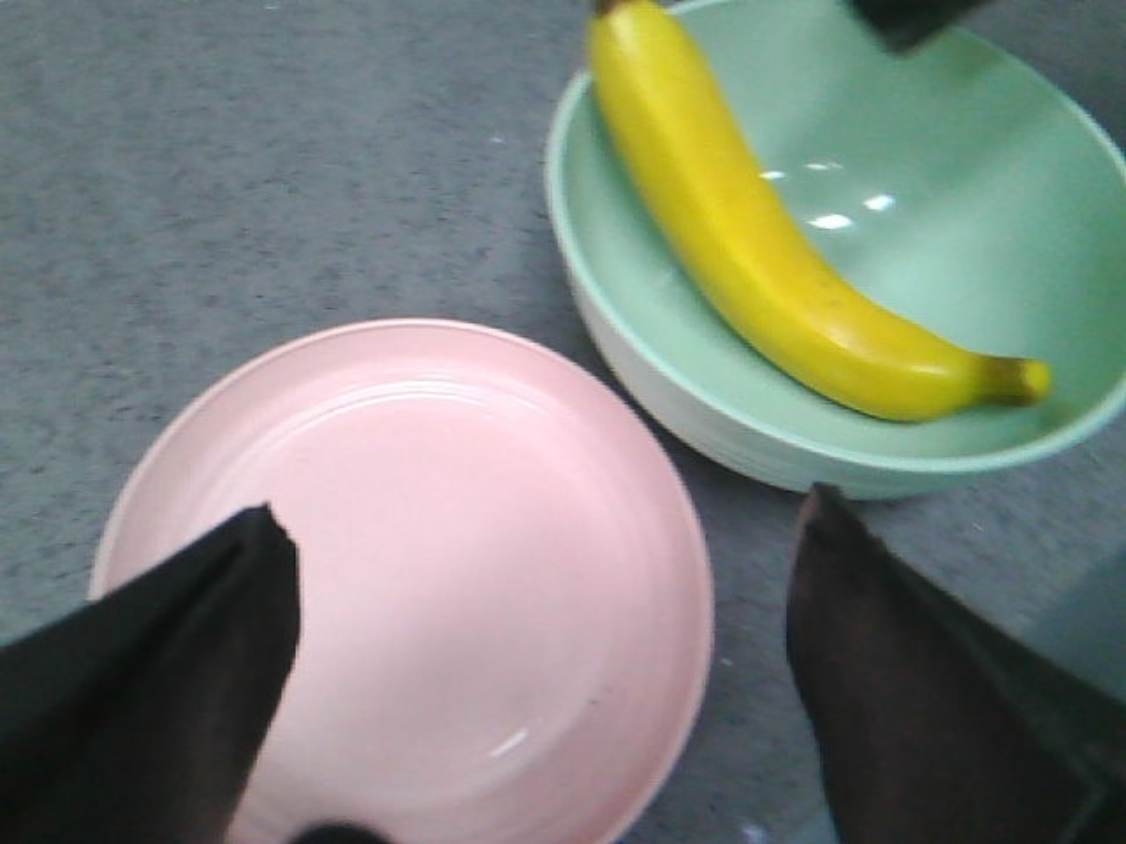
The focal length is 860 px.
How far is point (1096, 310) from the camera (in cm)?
28.3
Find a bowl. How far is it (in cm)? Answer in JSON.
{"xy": [947, 180], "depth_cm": 34.3}
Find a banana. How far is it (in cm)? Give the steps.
Pixel: (690, 162)
Endpoints: (591, 69), (955, 408)
Size in the image = √((955 - 591)² + (408 - 69)²) = 497 px
Real size ≈ 17.0 cm
Depth = focal length × real size / size in the image = 860 × 17.0 / 497 = 29.4 cm
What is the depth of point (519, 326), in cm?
36.0
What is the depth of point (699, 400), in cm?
24.0
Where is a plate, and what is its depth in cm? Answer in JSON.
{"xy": [498, 677], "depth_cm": 28.6}
